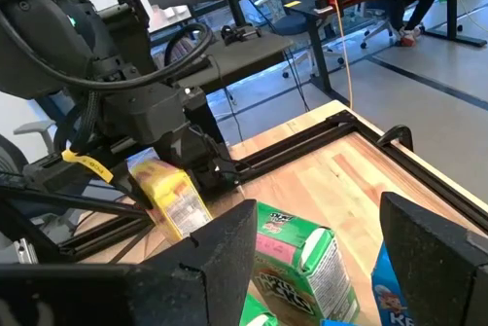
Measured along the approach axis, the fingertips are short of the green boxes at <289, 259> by 70 mm.
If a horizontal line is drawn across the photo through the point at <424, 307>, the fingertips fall above it.
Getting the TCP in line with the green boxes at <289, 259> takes 12 mm to the left and 81 mm down.
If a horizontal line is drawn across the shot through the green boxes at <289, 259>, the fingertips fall above it.
